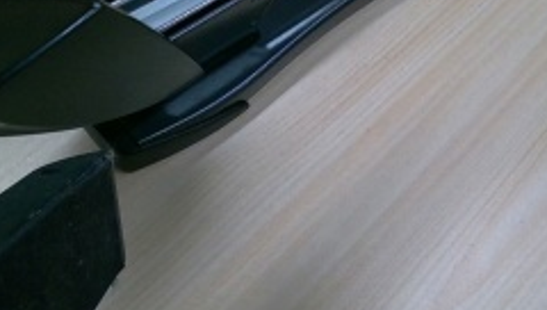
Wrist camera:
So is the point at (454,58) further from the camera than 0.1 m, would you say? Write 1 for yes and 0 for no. 1
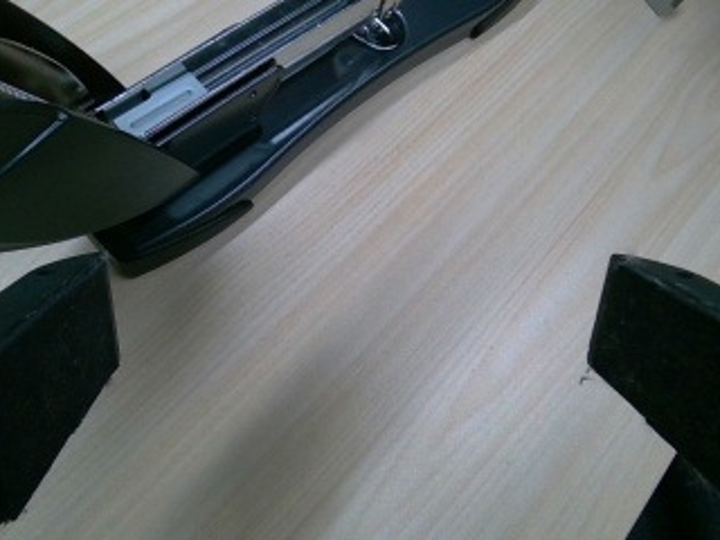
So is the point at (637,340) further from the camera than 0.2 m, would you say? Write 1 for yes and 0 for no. 0
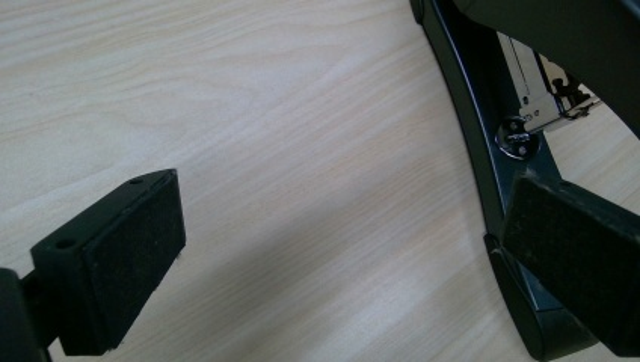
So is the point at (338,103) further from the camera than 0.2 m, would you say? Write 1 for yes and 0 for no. 0
